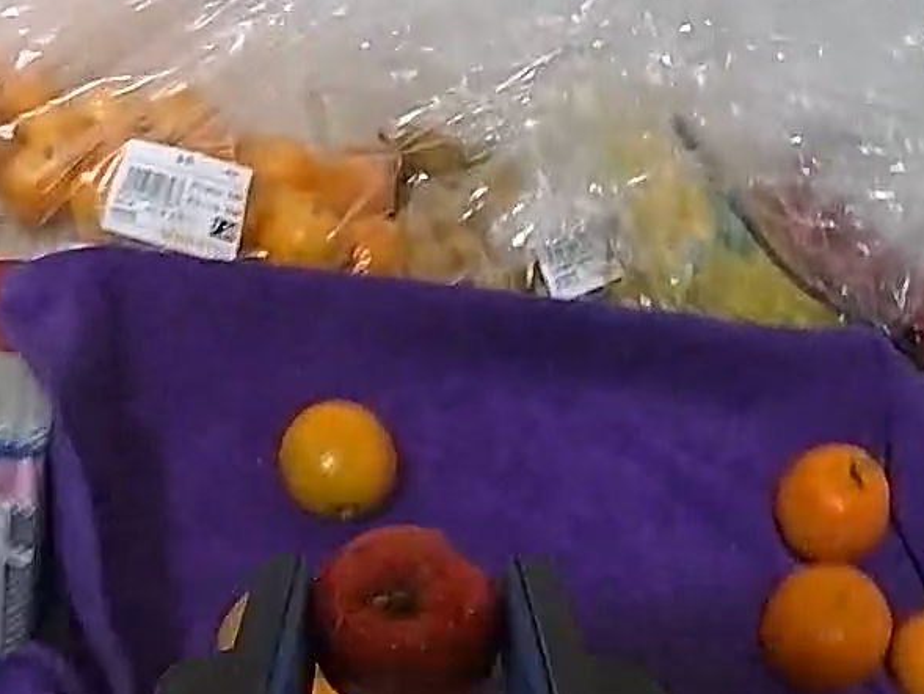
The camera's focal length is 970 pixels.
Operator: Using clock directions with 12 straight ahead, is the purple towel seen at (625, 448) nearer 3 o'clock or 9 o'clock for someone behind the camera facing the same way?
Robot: 3 o'clock
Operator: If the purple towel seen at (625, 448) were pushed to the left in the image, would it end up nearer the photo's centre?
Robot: yes
